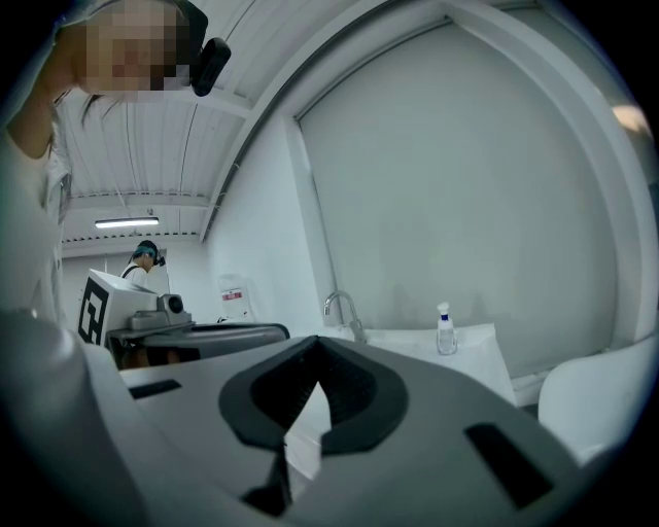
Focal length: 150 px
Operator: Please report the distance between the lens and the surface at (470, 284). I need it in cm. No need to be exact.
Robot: Roughly 50 cm.
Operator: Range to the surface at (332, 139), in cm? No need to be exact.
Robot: About 89 cm.
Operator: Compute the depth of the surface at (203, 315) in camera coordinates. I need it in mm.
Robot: Roughly 2982 mm.
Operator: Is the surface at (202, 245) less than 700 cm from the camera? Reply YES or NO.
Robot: YES
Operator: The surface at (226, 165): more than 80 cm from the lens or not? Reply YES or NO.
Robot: YES
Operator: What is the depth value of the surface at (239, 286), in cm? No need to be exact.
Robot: The depth is 148 cm.
